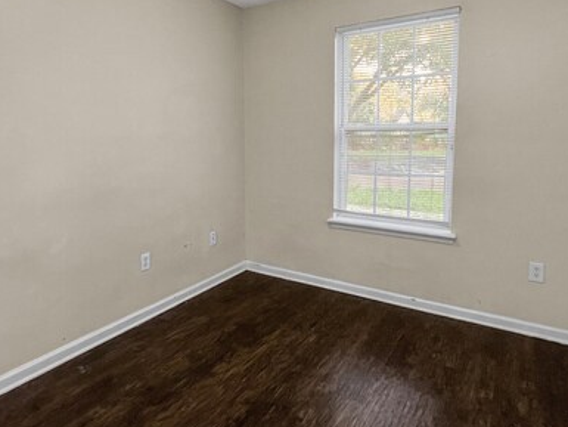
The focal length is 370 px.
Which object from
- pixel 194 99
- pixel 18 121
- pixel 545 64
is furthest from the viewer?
pixel 194 99

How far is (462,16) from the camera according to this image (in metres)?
2.41

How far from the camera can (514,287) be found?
2.61m

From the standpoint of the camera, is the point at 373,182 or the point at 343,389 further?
the point at 373,182

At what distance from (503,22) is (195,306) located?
2913 millimetres

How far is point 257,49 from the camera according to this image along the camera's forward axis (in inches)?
128

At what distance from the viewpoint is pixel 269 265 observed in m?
3.62

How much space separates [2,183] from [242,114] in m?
2.06

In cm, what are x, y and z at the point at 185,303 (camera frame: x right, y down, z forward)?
(-79, 69, 301)

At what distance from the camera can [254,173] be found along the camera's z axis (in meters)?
3.52

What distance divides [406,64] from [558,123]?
1031 millimetres

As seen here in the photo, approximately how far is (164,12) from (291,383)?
256 centimetres

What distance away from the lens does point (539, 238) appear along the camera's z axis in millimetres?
2481

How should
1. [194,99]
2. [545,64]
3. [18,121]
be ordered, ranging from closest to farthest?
1. [18,121]
2. [545,64]
3. [194,99]

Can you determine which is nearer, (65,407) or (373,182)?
(65,407)

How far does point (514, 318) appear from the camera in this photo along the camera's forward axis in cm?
264

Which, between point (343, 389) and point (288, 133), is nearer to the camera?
point (343, 389)

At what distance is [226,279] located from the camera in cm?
347

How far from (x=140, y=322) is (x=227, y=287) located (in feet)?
2.74

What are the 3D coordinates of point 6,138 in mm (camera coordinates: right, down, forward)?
(-1430, -393, 1819)

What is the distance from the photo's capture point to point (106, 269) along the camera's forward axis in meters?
2.44

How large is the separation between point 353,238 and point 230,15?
2224 mm

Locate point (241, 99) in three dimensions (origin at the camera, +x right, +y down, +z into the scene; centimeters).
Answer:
(-41, -108, 338)
